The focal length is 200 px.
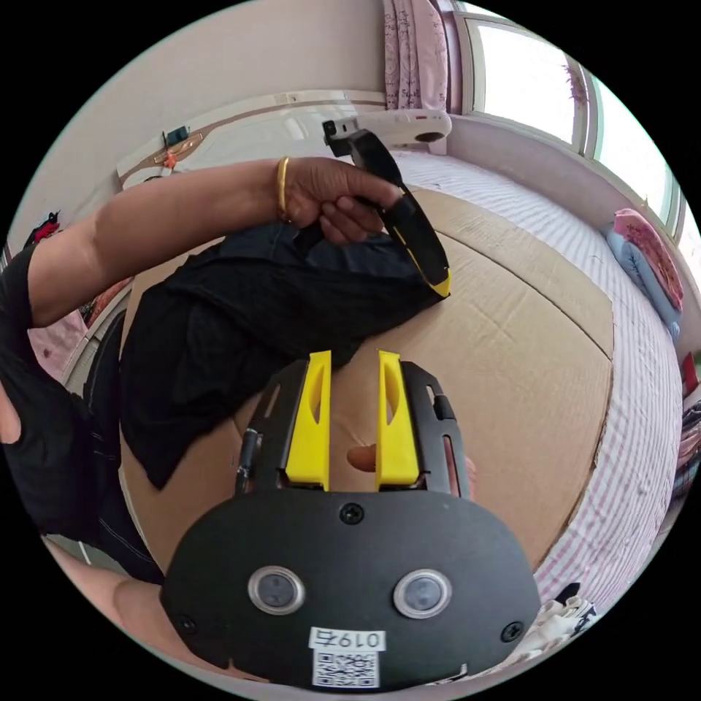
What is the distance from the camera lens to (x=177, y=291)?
18.61 inches

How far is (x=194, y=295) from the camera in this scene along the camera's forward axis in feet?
1.444

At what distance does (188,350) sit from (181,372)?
4.9cm

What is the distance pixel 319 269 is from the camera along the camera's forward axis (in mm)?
433

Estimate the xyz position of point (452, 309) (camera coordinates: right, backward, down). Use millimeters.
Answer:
(194, -364, -90)

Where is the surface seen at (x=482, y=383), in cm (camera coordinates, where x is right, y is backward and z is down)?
(20.6, -28.5, 4.2)

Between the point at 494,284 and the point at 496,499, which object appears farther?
the point at 494,284

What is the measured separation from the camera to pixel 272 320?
360 millimetres

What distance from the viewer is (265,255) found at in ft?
1.606

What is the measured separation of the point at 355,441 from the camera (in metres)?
0.262

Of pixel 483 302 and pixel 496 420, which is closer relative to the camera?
pixel 496 420

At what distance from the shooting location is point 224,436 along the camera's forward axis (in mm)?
272

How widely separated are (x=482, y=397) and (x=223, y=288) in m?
0.586

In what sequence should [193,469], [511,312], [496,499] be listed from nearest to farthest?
[496,499]
[193,469]
[511,312]

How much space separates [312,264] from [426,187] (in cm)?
91.5

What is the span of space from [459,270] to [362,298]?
25.8 cm

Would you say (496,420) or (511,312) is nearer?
(496,420)

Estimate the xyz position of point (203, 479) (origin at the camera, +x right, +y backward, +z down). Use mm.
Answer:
(-236, -240, 194)

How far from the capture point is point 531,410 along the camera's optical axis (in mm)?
254

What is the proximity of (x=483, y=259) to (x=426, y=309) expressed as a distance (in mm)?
277

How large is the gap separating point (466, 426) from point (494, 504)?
0.406 ft

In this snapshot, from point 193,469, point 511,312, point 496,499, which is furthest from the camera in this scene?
point 511,312

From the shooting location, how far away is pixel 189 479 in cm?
24.0
